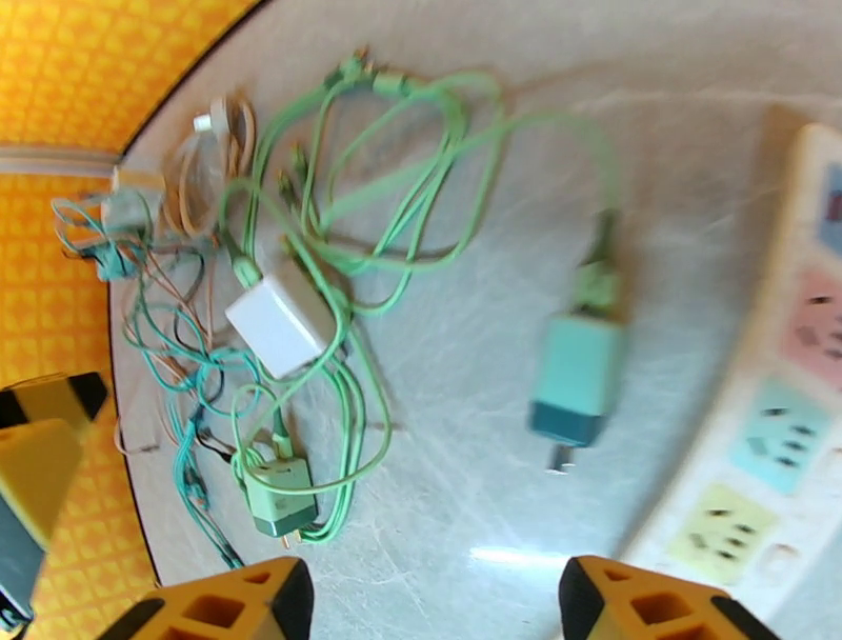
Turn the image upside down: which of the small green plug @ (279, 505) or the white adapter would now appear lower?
the white adapter
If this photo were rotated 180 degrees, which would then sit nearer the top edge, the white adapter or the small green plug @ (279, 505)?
the small green plug
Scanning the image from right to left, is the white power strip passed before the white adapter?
yes
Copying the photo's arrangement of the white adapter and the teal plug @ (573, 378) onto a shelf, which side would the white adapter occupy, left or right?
left
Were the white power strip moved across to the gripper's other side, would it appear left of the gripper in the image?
yes
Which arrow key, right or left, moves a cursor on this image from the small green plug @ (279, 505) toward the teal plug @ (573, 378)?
right
